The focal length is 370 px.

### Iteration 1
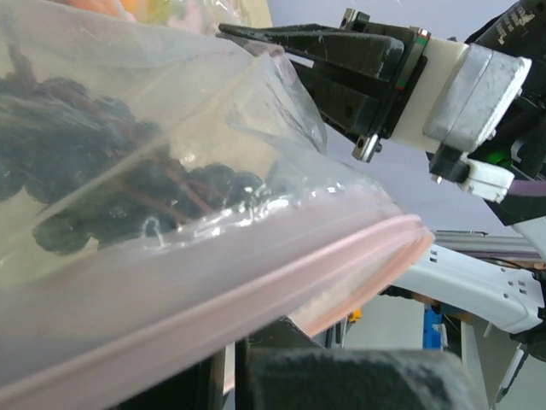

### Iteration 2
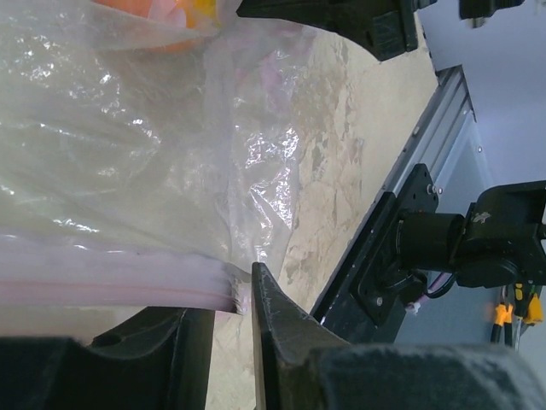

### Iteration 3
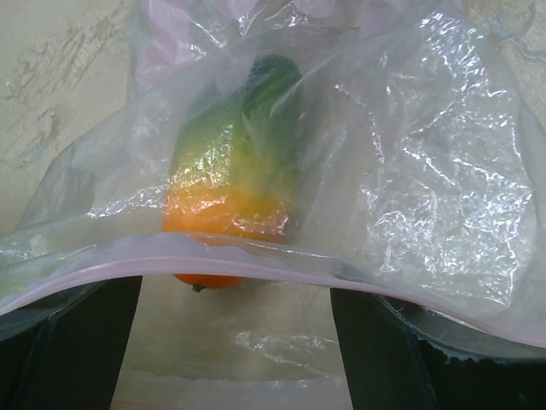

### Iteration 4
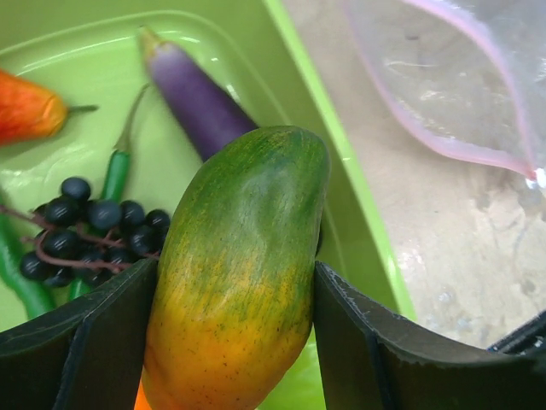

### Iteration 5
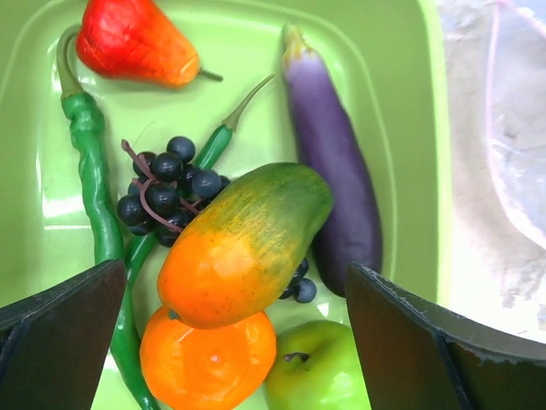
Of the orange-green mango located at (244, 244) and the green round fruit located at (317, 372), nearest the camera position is the orange-green mango.
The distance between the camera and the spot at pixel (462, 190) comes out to 13.0 inches.
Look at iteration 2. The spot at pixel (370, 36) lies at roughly 6.8 inches from the camera.
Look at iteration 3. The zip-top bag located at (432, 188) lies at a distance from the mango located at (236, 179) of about 3.8 inches.
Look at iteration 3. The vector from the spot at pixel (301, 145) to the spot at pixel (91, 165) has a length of 5.0 inches.
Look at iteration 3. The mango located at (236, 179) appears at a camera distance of 6.3 inches.
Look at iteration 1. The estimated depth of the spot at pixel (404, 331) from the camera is 98.1 inches.
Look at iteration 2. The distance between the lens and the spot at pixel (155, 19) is 8.5 inches.
